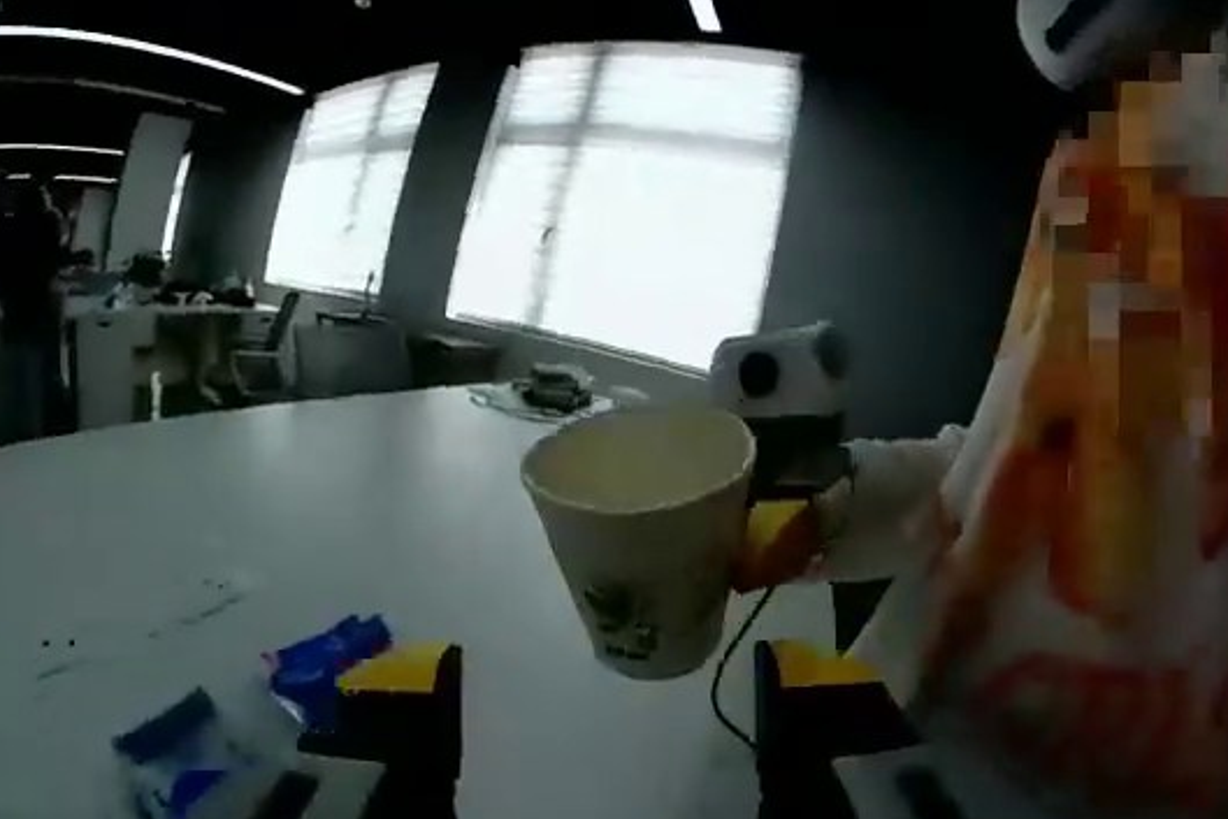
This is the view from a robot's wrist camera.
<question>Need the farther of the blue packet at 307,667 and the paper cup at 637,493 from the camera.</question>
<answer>The blue packet.</answer>
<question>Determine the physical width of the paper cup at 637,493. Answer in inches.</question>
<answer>Approx. 2.1 in.</answer>
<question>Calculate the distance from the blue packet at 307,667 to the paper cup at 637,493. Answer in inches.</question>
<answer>Approx. 12.7 in.</answer>
